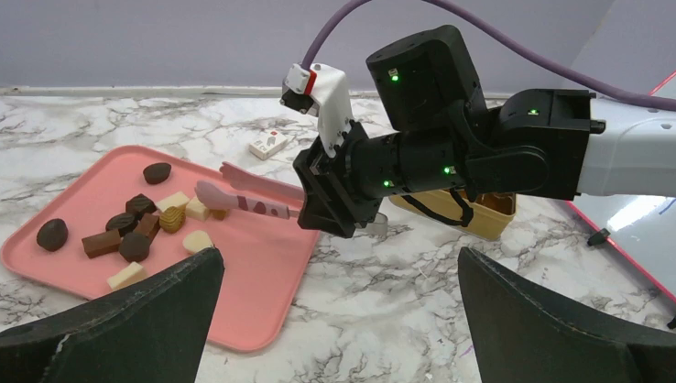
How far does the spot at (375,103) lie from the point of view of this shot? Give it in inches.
approximately 31.1 inches
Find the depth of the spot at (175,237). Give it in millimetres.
approximately 484 millimetres
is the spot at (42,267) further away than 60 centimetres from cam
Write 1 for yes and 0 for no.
0
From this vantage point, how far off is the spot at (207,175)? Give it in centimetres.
approximately 56.4 centimetres
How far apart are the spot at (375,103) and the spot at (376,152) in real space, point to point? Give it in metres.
approximately 0.464 metres
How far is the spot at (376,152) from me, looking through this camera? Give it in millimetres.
approximately 349 millimetres
